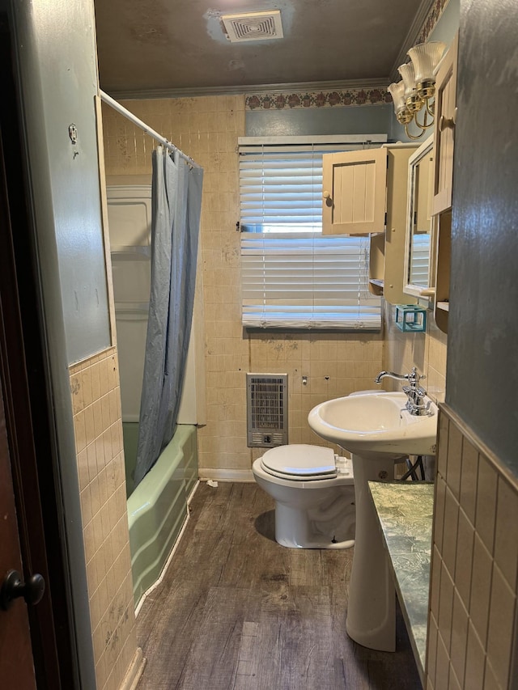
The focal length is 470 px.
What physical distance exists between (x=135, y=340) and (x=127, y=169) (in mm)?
1047

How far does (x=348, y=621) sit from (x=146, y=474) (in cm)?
115

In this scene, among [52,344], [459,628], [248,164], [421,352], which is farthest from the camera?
[248,164]

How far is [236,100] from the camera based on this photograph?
2.79 metres

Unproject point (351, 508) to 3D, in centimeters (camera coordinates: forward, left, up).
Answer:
(243, -48, -85)

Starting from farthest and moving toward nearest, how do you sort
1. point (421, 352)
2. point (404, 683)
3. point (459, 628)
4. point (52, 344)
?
point (421, 352) → point (404, 683) → point (52, 344) → point (459, 628)

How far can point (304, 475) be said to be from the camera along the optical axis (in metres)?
2.30

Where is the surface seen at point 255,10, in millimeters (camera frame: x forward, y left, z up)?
(1980, 15, 1420)

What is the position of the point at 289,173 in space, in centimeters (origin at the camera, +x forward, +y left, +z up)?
(283, -18, 104)

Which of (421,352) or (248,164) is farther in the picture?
(248,164)

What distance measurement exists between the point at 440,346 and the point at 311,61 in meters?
1.70

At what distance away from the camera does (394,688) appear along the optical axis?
164 centimetres

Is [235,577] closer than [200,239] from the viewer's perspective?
Yes

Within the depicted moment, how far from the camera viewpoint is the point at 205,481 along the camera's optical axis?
3174 millimetres

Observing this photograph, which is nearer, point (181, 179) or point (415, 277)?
point (415, 277)

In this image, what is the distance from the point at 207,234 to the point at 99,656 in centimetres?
226

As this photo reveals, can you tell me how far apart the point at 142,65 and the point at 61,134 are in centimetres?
162

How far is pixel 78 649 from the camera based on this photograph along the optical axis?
1.18 meters

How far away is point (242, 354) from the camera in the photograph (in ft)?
9.95

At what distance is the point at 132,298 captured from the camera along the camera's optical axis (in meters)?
2.88

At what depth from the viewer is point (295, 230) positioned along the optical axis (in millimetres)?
2893

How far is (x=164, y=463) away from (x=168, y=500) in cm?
20

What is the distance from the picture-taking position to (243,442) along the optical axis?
3123 mm
